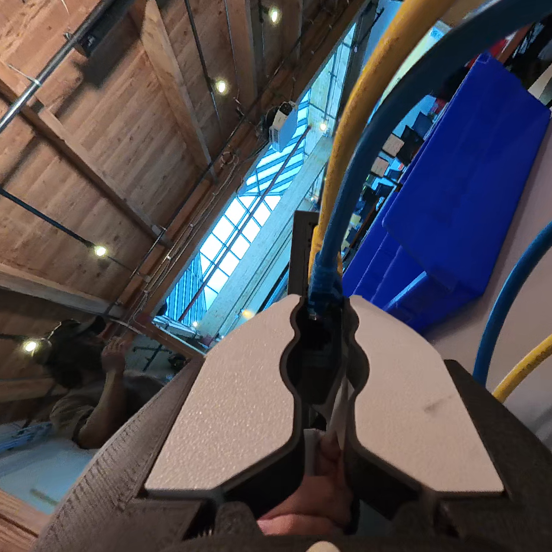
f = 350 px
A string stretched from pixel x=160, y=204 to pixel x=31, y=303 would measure 2.07 metres.
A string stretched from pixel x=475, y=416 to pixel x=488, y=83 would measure 0.40 metres.
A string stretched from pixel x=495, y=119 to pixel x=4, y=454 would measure 5.38 metres.
